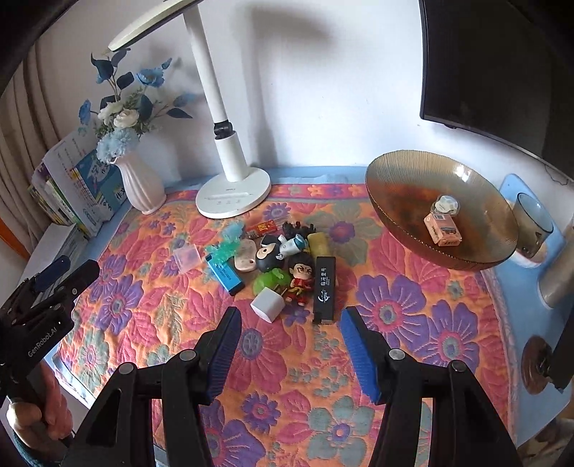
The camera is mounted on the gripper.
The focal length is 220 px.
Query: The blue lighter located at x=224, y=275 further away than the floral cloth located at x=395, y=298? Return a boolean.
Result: True
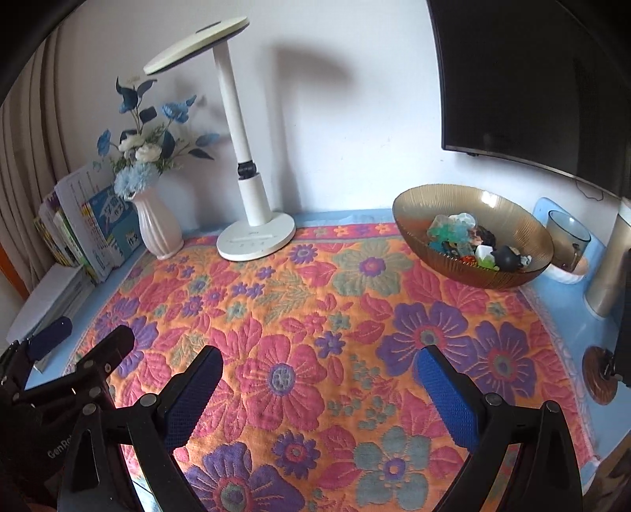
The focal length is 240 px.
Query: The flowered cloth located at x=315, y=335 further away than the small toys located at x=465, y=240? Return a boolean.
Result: False
